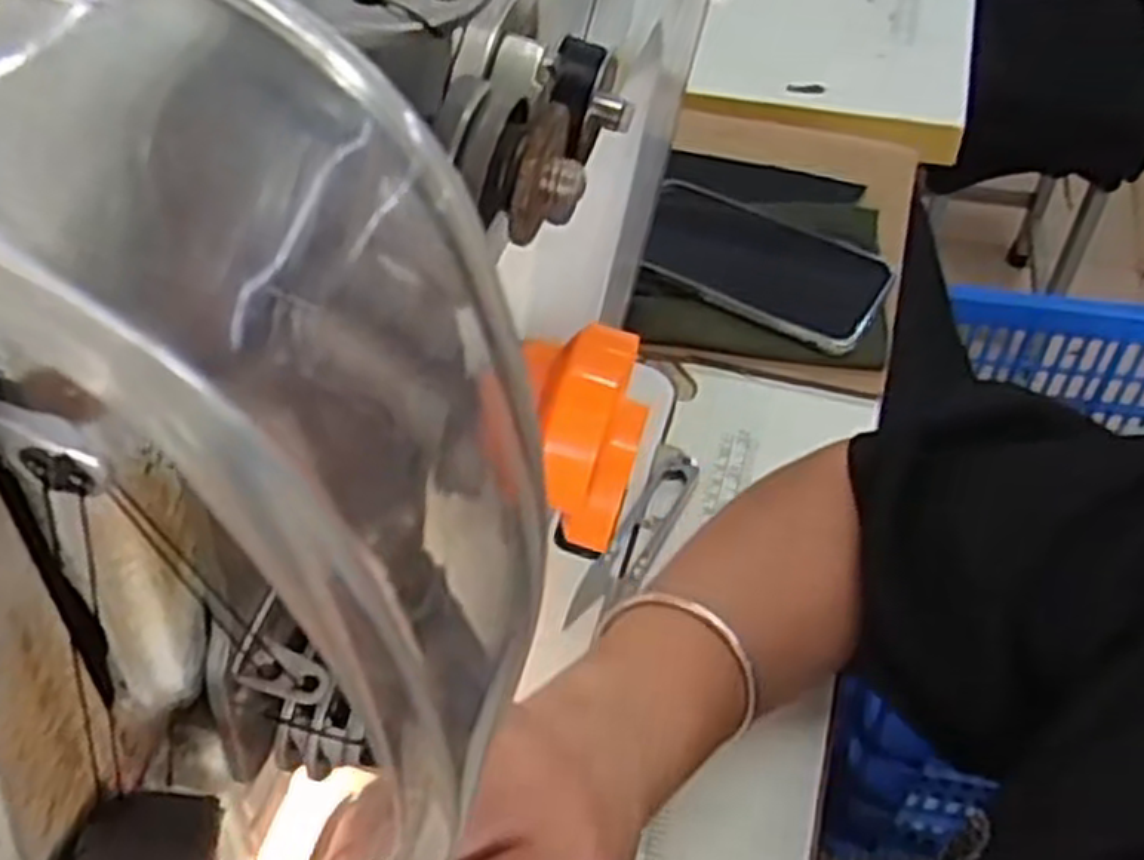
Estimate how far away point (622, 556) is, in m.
0.548
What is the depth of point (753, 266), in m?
0.648
